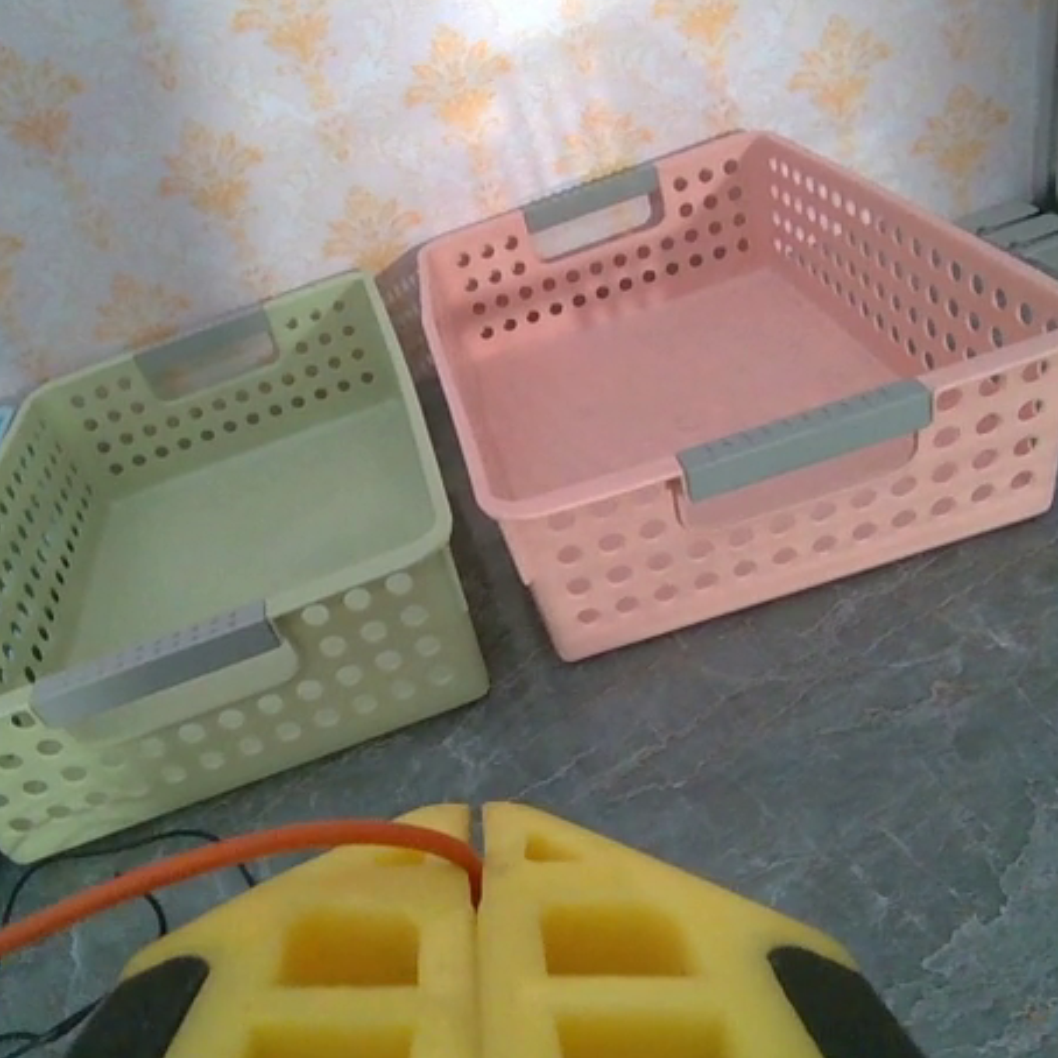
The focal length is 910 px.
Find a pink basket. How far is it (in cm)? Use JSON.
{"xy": [765, 395], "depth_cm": 44.5}
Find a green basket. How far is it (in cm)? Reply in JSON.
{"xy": [192, 593], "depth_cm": 45.2}
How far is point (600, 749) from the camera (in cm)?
31.2
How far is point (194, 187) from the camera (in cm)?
50.0
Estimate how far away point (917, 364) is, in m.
0.404
